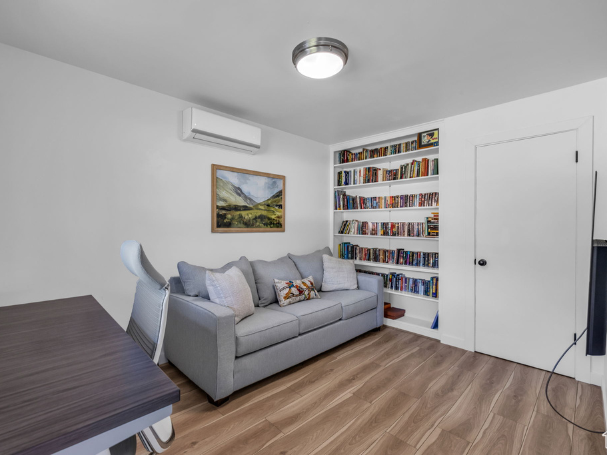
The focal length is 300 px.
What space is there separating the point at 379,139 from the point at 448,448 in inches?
128

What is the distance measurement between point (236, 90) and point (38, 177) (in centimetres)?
164

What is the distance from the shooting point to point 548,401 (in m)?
2.31

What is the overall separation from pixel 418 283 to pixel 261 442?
8.33ft

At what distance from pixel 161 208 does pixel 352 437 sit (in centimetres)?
232

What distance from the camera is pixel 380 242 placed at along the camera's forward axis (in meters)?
4.26

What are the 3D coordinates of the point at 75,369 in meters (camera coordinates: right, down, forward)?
(-0.59, 0.37, 0.76)

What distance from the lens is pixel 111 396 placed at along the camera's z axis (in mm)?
644

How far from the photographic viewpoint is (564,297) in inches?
107

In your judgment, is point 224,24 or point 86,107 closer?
point 224,24

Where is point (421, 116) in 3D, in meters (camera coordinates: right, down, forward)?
(1.26, -1.20, 3.33)

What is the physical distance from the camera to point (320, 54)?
196 centimetres

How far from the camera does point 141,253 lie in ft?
3.52

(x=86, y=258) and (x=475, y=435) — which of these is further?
(x=86, y=258)

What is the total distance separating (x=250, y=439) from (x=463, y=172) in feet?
10.1

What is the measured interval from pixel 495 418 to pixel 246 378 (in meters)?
1.72

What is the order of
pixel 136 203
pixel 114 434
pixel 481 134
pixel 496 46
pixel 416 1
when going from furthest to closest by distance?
pixel 481 134, pixel 136 203, pixel 496 46, pixel 416 1, pixel 114 434

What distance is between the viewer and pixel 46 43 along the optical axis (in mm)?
1939

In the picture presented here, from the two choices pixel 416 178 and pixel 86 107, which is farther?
pixel 416 178

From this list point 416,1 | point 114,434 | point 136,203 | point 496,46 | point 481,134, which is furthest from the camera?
point 481,134

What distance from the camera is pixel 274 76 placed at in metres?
2.38

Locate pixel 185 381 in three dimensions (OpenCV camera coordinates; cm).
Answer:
(-97, 127, 245)

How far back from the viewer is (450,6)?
1679 millimetres
